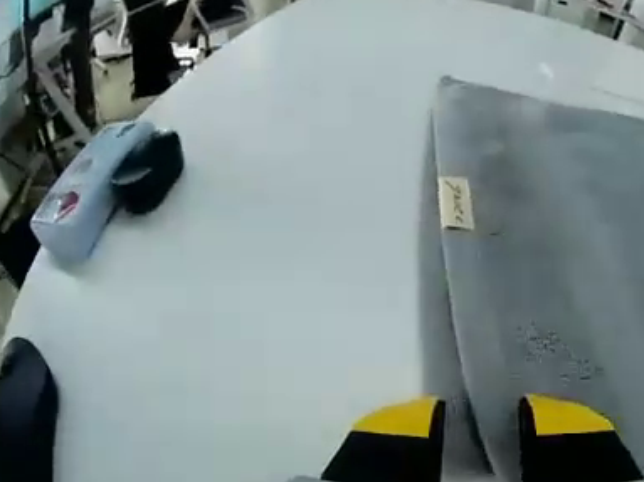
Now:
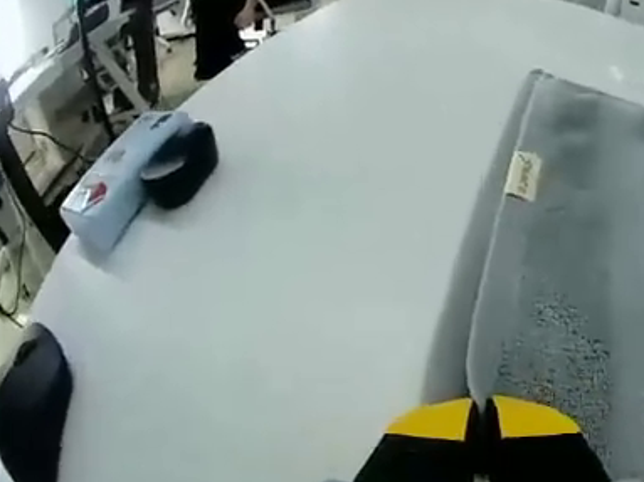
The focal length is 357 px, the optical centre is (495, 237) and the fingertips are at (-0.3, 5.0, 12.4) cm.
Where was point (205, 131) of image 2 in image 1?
[171, 138]
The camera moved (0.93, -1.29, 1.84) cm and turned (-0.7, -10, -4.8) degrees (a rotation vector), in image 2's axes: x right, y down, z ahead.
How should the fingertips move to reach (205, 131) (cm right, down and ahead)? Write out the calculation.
In image 1: (171, 138)
Lens distortion: too large to triangulate
Depth ~ 15.8 cm
Right of the camera ~ -17.8 cm
Down from the camera ~ -6.5 cm
From the fingertips = (right, down, depth) - fingertips = (-17.8, -6.5, 15.8) - (-0.3, 5.0, 12.4) = (-17.5, -11.5, 3.4) cm
Between the fingers? no
